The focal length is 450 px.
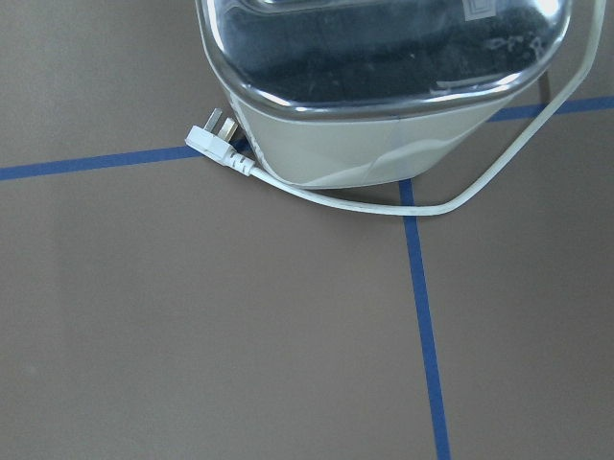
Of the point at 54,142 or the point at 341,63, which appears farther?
the point at 54,142

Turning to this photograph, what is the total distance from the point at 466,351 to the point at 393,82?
0.243 metres

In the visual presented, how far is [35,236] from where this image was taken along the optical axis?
353mm

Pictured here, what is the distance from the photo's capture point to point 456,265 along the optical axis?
34.7cm

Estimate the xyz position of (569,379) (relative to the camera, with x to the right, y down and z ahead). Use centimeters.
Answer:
(20.0, 11.3, 33.9)

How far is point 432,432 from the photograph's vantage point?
337 mm

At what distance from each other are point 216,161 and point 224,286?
9.6cm

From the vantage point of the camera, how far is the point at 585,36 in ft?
1.187

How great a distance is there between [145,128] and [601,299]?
0.384 m

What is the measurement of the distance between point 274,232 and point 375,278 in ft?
0.284

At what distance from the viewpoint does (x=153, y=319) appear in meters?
0.346

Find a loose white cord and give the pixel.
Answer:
(336, 201)

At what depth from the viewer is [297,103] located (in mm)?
174

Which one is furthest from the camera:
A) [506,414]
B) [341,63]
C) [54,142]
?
[54,142]

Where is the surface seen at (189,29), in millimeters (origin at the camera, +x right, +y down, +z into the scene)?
(-97, -167, 367)

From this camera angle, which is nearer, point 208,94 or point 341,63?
point 341,63

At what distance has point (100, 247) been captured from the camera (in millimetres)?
352

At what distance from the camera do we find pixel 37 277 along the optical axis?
0.350 meters
